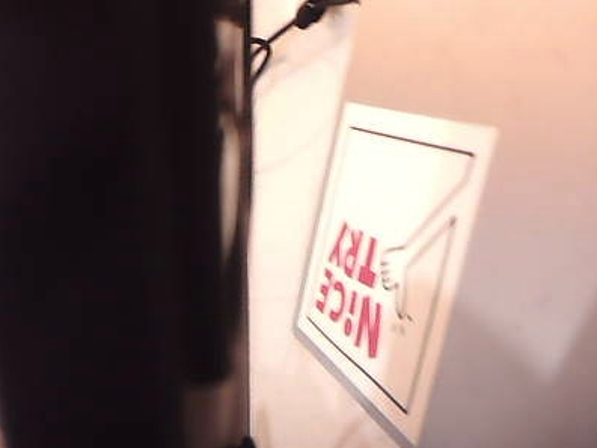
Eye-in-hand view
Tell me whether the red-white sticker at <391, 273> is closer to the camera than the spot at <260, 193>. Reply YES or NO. YES
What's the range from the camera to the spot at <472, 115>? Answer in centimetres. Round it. 19 cm
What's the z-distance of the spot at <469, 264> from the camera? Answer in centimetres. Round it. 18 cm
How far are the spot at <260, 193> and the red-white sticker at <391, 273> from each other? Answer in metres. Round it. 0.18 m
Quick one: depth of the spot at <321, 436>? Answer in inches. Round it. 10 in
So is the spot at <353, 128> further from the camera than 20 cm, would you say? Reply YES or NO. YES
